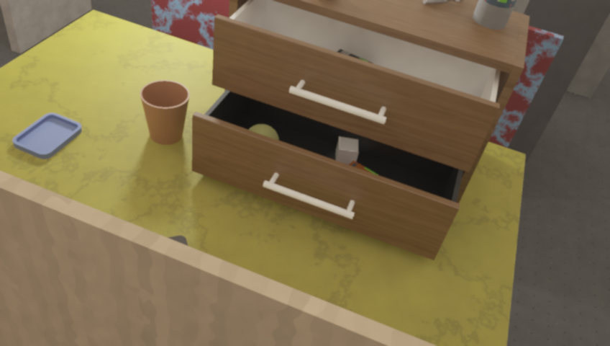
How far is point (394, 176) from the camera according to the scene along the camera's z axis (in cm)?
108.5

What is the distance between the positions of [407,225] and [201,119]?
1.272 feet

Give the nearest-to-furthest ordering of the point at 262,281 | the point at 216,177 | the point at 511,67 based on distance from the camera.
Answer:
the point at 262,281 → the point at 511,67 → the point at 216,177

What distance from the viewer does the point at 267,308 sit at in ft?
1.788

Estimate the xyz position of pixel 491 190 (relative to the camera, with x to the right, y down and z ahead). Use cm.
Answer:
(38.0, 3.6, 112.5)

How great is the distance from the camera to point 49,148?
3.362ft

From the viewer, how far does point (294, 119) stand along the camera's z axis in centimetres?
112.8

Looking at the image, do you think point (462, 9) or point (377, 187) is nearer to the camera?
point (377, 187)

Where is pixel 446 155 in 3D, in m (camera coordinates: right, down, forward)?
(0.227, -0.028, 0.889)

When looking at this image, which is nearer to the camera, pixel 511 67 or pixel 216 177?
pixel 511 67

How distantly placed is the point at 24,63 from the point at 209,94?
408 millimetres

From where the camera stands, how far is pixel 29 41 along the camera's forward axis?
2.472 m

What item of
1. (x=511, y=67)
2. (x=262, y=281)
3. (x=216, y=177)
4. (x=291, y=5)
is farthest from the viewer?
(x=216, y=177)

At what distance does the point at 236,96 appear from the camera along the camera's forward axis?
108.1 centimetres

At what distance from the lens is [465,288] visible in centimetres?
93.1

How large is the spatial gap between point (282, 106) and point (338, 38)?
213 millimetres

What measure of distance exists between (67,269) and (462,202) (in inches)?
28.99

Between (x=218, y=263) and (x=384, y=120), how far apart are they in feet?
1.310

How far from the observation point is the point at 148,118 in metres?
1.041

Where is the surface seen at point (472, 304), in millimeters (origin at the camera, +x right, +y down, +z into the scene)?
(276, 216, 909)

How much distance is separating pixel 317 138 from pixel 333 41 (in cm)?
19.7

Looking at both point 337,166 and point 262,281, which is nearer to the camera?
point 262,281

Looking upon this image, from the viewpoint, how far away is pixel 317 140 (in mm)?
1132
